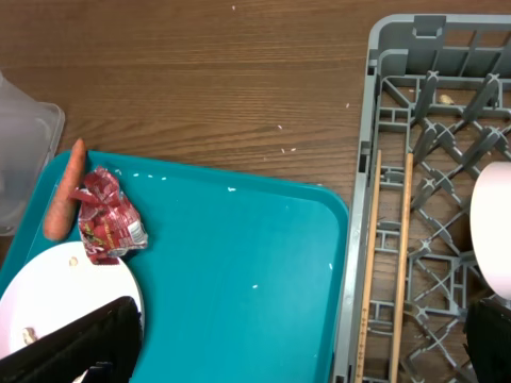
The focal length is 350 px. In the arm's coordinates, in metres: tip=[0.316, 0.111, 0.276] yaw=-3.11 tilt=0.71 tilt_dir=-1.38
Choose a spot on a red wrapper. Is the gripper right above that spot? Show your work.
Red wrapper: pixel (113, 234)
Going straight down, the gripper lands at: (339, 294)
Error right in the image ≈ -0.260 m
Error up in the image ≈ 0.064 m
Image right, in the arm's axes = (cos(yaw), sin(yaw)) = (cos(-3.11), sin(-3.11)) = (-1.000, -0.032)
Image up, in the arm's axes = (-sin(yaw), cos(yaw)) = (0.032, -1.000)
Move = error right * image right + error up * image up = -0.260 * (-1.000, -0.032) + 0.064 * (0.032, -1.000) = (0.262, -0.056) m
Target = tip + move = (0.316, 0.111) + (0.262, -0.056) = (0.578, 0.055) m
Length of the move = sqrt(0.262^2 + (-0.056)^2) = 0.268 m
Lined up (within 0.02 m)? 0.268 >= 0.02, so no
